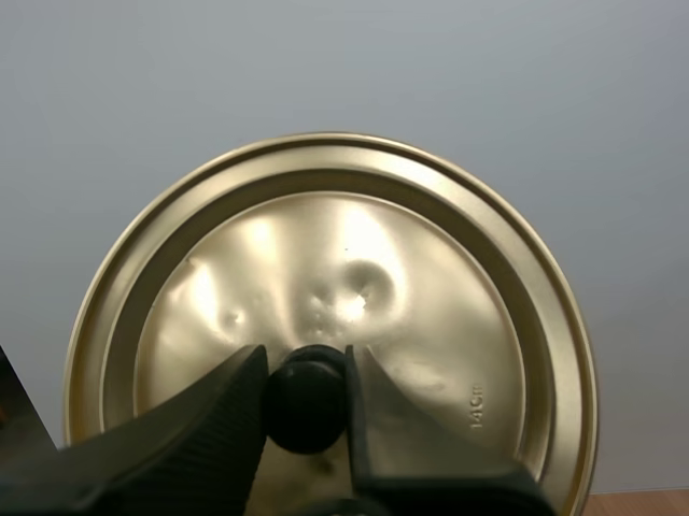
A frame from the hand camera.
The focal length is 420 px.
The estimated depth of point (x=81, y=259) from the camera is four hundred thirty-eight millimetres.
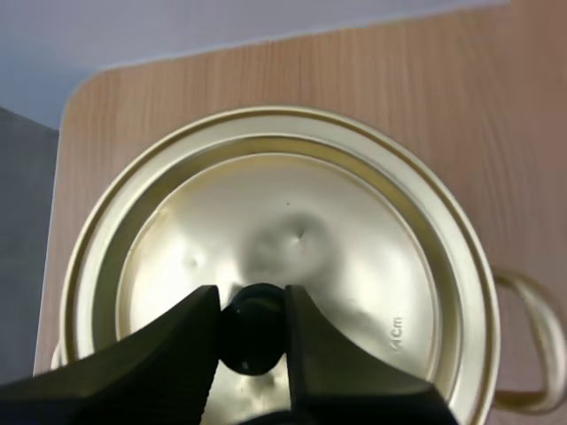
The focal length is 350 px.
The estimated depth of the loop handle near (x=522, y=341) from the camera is one hundred ninety-three millimetres.
